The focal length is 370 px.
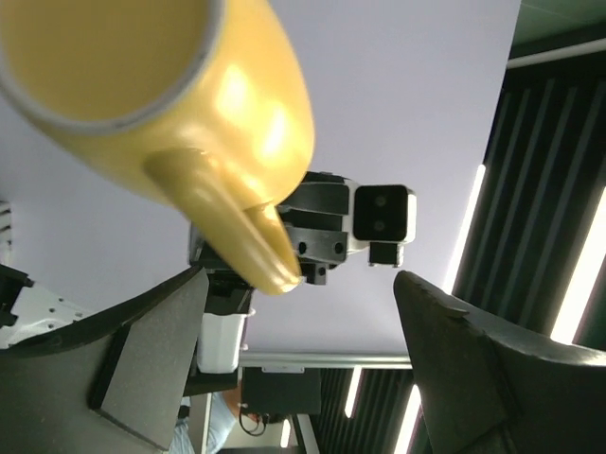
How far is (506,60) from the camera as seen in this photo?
0.784 m

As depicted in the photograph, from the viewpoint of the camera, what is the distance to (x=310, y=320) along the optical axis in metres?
0.854

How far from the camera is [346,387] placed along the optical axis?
3833 millimetres

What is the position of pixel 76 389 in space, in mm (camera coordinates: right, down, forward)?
(-39, 27, 63)

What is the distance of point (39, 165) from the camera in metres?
0.654

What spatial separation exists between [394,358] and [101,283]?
68.4cm

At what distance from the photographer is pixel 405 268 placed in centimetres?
86.4

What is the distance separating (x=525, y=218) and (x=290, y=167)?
2.366 meters

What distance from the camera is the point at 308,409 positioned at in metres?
0.989

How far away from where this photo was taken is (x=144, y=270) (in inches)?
29.44

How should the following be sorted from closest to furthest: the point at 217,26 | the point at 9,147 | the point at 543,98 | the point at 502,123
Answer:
the point at 217,26 → the point at 9,147 → the point at 543,98 → the point at 502,123

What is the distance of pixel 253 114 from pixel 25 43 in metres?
0.054

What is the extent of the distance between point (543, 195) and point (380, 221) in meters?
2.145

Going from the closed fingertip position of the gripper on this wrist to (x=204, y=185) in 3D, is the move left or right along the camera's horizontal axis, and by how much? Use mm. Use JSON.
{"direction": "left", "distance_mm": 24}

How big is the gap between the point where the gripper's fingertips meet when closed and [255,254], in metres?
0.038

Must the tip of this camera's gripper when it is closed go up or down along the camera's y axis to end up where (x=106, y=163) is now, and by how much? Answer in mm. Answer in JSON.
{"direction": "up", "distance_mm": 37}

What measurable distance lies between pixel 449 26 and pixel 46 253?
0.912 m

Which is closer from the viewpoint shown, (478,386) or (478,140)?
(478,386)

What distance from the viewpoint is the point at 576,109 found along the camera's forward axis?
1899 mm

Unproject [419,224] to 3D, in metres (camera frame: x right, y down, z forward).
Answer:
(0.264, -0.014, 0.843)

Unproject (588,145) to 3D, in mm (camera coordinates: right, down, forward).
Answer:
(1413, -425, 1815)

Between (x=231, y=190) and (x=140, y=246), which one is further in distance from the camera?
(x=140, y=246)

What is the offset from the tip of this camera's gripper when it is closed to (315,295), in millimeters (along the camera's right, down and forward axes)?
(28, 128, 690)

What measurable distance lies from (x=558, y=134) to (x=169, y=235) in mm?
2114

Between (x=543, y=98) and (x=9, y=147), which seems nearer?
(x=9, y=147)

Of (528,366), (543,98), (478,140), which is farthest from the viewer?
(543,98)

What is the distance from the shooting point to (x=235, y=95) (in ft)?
0.299
